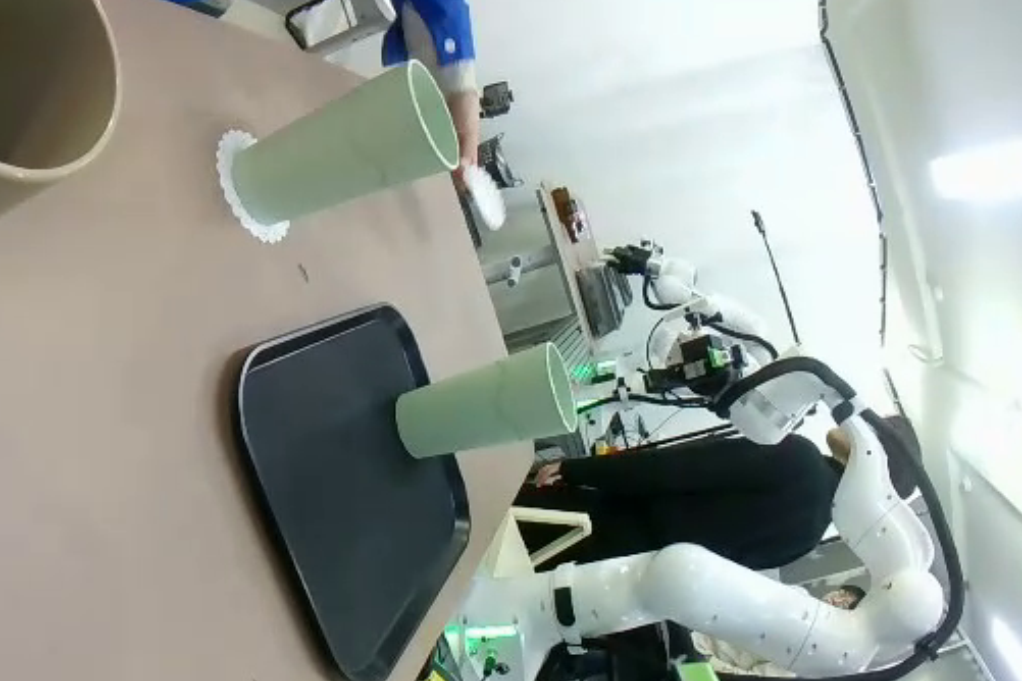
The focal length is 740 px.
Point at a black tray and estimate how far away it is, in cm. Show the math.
Position in the image: (370, 522)
Opposite edges: (305, 329), (409, 638)
Span in the image = sqrt((409 - 305)**2 + (638 - 329)**2) = 326 px
Physical span ~ 26.3 cm
Distance = focal length * physical span / span in the image = 740 * 26.3 / 326 = 59.7 cm
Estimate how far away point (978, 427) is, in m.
3.18
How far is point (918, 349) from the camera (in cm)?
374.9
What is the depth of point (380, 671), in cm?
53.2
